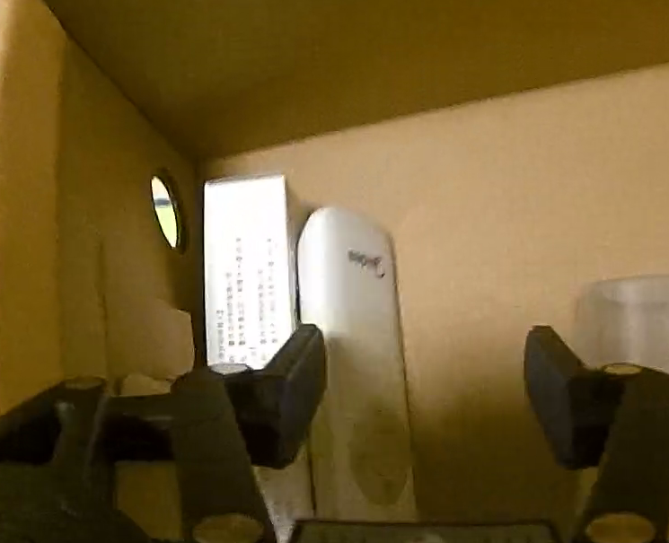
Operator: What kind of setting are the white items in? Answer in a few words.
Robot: Inside a brown cardboard box
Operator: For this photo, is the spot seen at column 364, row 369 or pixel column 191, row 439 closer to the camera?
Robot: Pixel column 191, row 439.
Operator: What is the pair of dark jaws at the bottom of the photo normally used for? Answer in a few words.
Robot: Gripping and picking up objects
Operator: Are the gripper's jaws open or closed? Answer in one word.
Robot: Open
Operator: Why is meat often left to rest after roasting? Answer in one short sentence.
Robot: Resting helps the meat keep its juices when it is cut.
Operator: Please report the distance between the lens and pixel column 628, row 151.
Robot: Around 22.3 cm.
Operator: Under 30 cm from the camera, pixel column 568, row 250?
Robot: Yes.
